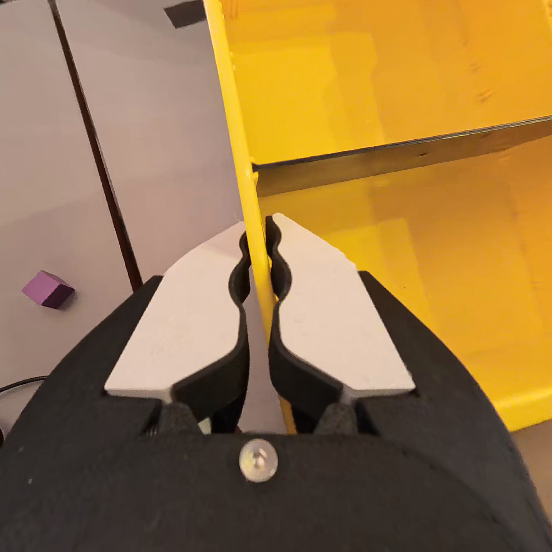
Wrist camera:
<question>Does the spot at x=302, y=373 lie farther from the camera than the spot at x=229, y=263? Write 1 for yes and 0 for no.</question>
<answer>0</answer>
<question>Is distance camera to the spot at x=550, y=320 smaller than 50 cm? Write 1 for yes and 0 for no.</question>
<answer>1</answer>
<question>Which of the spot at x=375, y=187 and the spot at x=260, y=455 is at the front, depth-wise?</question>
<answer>spot at x=260, y=455</answer>
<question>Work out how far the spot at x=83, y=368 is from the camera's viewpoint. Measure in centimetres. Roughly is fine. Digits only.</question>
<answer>7</answer>
